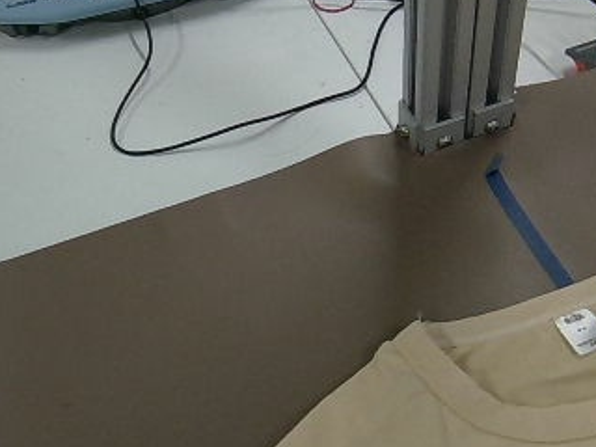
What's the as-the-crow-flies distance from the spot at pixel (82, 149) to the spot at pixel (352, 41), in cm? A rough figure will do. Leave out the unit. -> 26
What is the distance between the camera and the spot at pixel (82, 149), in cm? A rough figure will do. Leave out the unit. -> 74
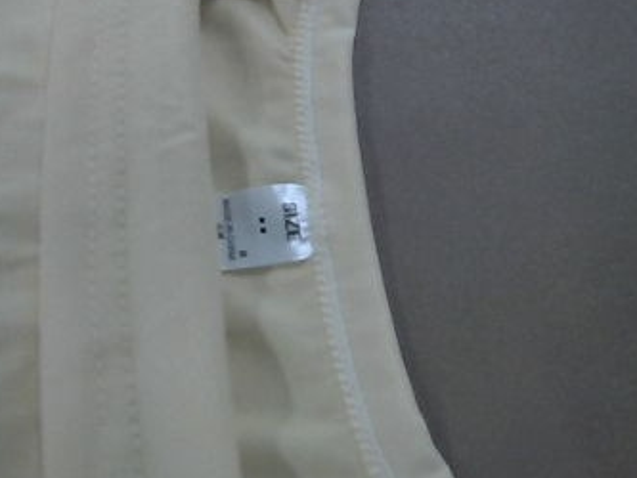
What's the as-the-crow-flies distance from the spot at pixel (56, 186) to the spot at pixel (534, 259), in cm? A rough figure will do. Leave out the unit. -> 12
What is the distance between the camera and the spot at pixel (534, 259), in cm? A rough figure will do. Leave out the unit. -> 22
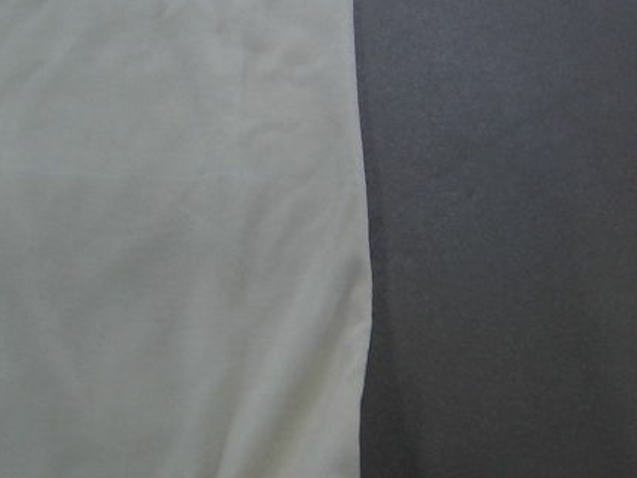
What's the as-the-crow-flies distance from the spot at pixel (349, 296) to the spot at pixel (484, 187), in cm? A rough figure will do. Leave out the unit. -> 6
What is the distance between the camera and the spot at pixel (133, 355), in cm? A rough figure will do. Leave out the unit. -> 19
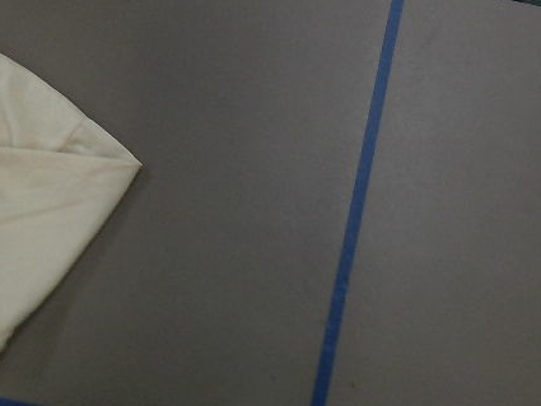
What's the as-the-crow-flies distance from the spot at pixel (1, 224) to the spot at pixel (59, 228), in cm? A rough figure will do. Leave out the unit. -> 4
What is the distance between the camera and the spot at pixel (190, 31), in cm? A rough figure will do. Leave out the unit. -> 48
